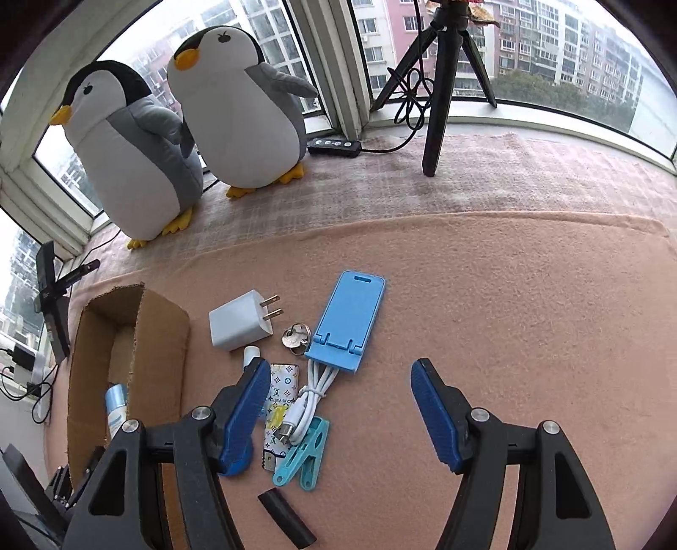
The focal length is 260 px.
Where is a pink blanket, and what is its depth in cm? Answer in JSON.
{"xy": [507, 305], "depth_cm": 16.5}
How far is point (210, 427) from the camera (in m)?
0.067
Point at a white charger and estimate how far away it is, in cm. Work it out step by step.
Position in the image: (237, 325)
Edge pixels: (236, 298), (254, 342)
Size in pixels = sqrt((254 - 236)^2 + (342 - 298)^2) = 48 px
True size ≈ 3.7 cm
Depth = focal length * true size / size in pixels = 260 * 3.7 / 48 = 20.0 cm
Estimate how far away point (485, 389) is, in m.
0.141
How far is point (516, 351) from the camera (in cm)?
14.6
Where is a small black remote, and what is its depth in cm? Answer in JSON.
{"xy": [334, 147], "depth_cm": 30.4}
